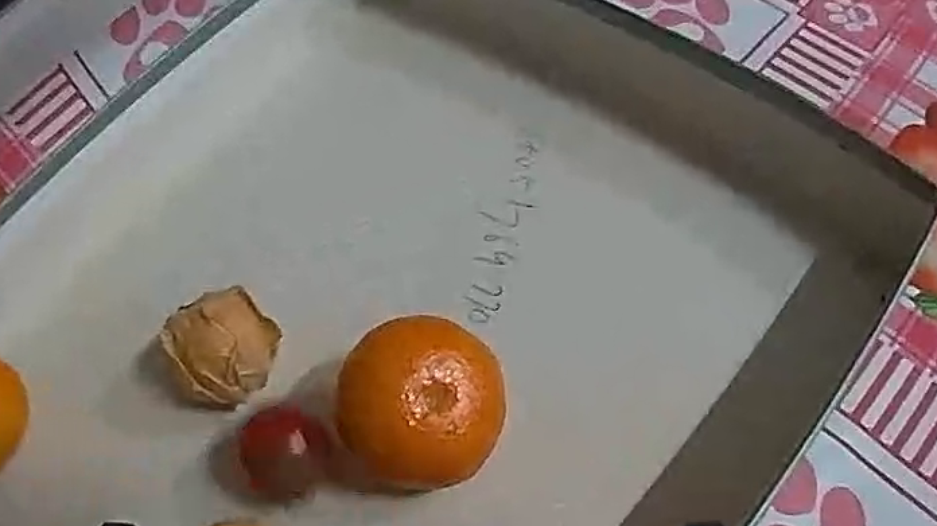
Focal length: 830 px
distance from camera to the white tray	10.0 inches
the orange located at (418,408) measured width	1.4 inches
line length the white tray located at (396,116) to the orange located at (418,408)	4.6 inches
